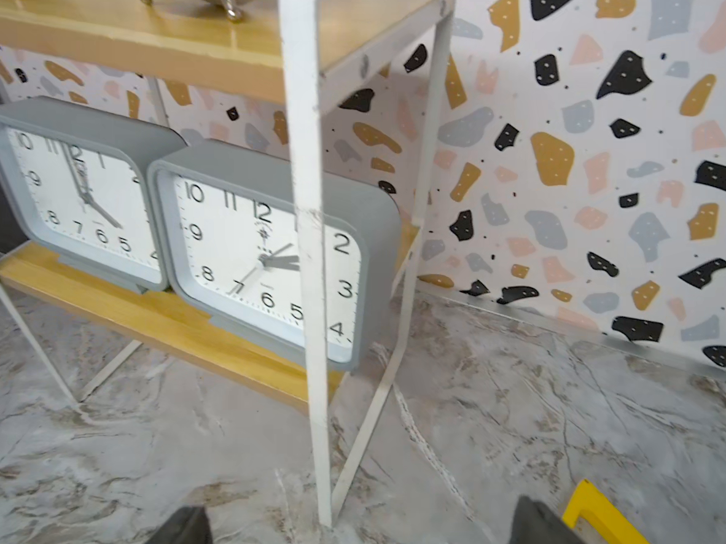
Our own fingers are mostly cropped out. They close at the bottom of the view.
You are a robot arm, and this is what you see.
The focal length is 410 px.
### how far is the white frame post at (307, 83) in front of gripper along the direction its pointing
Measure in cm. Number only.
7.9

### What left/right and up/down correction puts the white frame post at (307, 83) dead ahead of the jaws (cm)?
left: 1.9 and up: 8.4

